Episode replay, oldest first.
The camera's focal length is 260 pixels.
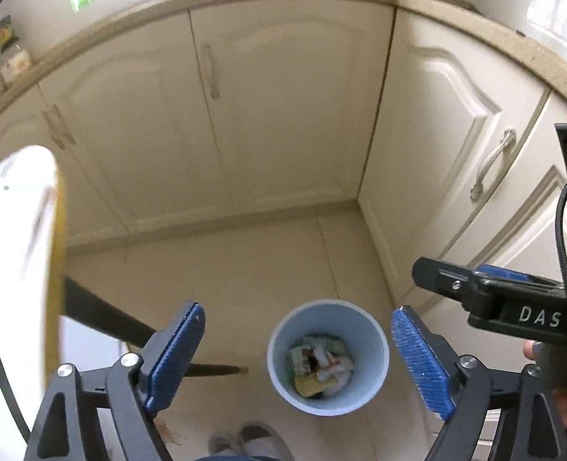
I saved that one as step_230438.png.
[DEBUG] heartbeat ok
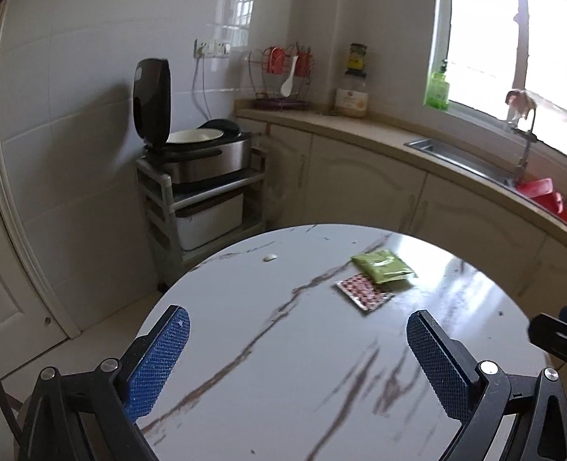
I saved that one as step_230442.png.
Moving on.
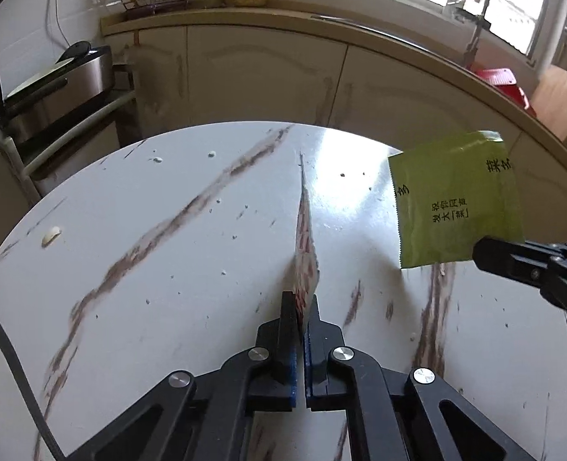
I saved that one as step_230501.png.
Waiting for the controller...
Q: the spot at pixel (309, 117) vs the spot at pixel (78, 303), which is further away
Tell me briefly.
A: The farther one is the spot at pixel (309, 117).
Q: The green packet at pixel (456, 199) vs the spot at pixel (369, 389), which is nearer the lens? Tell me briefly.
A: The spot at pixel (369, 389) is closer.
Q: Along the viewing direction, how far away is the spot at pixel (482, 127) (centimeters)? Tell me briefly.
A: 41.2 centimetres or so.
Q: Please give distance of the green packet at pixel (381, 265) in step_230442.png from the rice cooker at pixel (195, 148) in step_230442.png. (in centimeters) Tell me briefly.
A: They're about 75.8 centimetres apart.
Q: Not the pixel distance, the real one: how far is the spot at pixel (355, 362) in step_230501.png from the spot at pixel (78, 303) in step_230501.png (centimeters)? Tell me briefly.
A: approx 12.0 centimetres
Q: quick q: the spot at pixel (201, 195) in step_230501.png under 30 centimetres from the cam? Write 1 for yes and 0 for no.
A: 1
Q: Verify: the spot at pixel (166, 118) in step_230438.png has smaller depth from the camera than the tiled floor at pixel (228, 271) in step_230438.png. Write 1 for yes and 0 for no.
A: 1
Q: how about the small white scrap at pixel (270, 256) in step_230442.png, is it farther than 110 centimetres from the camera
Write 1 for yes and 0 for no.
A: 0
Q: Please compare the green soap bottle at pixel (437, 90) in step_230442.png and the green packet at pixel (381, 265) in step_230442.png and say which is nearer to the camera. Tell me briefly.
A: I'd say the green packet.
